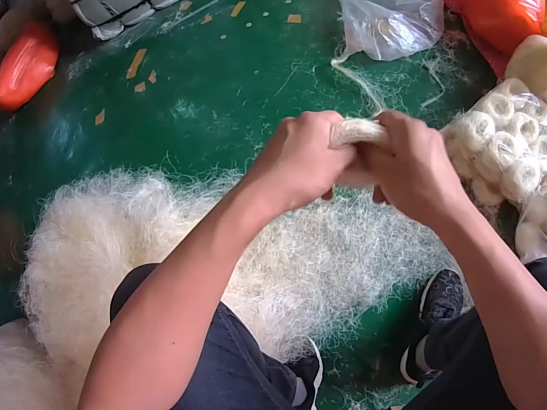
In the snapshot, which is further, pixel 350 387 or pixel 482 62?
pixel 482 62

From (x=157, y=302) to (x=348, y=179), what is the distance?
205 millimetres

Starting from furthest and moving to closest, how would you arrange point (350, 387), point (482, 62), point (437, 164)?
point (482, 62), point (350, 387), point (437, 164)

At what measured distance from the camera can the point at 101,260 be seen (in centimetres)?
64.2

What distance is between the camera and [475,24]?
85.5 cm

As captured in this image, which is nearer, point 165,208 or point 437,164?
point 437,164

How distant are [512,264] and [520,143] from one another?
609 millimetres

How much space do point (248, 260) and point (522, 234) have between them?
684 millimetres

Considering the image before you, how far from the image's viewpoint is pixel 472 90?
87.8cm

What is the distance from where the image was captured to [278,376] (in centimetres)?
52.6

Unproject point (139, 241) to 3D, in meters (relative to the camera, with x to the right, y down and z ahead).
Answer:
(-0.293, 0.072, 0.677)

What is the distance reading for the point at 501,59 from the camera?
823mm

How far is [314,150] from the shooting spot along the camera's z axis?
0.281 m

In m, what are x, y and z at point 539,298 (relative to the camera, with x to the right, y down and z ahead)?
(0.226, 0.076, 0.208)

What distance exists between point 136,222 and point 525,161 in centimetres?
91.3

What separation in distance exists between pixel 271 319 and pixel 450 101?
2.642 ft

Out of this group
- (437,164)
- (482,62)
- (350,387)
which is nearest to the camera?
(437,164)

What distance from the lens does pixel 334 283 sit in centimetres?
76.3

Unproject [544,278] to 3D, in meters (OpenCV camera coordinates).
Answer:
(0.297, 0.076, 0.269)

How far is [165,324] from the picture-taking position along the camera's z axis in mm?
238

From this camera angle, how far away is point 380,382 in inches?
27.36

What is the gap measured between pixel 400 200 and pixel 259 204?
0.122 metres
